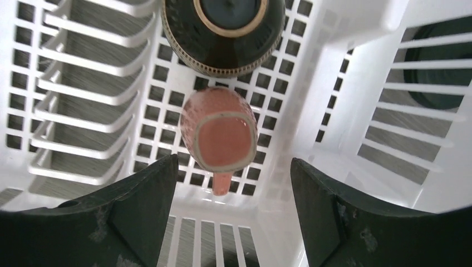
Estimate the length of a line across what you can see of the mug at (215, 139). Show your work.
True span ≈ 5.2 cm
Opposite edges: (191, 154), (254, 117)
Apparent span = sqrt((254 - 191)^2 + (154 - 117)^2) = 73 px
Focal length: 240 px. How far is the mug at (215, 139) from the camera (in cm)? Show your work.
Depth = focal length * true span / apparent span = 240 * 5.2 / 73 = 17.1 cm
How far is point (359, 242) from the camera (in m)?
0.066
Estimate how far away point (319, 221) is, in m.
0.097
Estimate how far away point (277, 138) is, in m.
0.260
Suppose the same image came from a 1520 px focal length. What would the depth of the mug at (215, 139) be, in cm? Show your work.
Depth = focal length * true span / apparent span = 1520 * 5.2 / 73 = 108.3 cm
